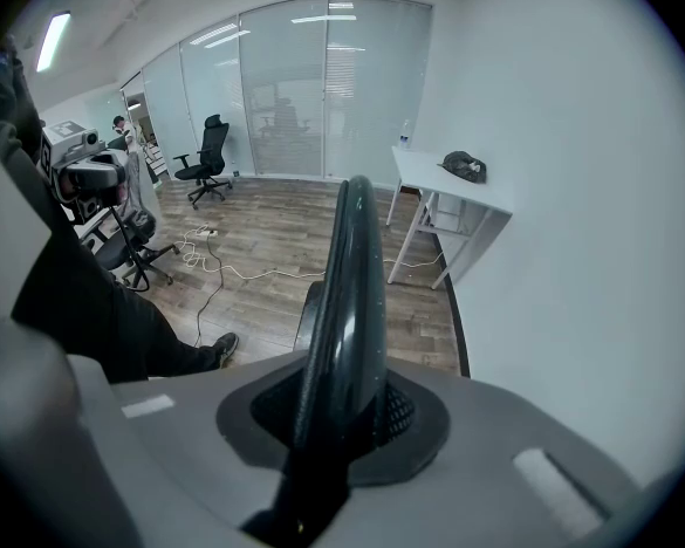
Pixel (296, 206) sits 1.972 m from the camera.
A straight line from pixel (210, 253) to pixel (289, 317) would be 1.099 m long.
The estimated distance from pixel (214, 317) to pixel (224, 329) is 0.134 m.
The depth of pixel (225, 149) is 2.233 m.
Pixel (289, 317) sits 1.119 m from the camera.
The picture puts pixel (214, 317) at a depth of 1.074 m.
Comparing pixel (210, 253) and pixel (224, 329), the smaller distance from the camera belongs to pixel (224, 329).
